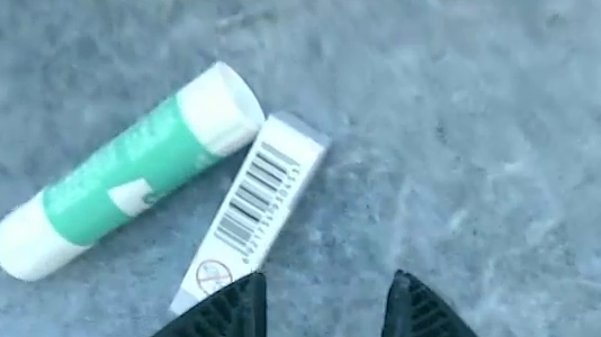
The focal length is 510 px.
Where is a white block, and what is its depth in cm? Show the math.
Location: (251, 209)
Edges: (220, 206), (277, 236)
Span in pixels = √((277 - 220)² + (236 - 206)²) = 64 px
Real span ≈ 1.6 cm
Depth = focal length × real span / span in pixels = 510 × 1.6 / 64 = 12.8 cm
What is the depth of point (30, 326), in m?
0.165
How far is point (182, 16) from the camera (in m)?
0.131
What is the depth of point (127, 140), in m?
0.125
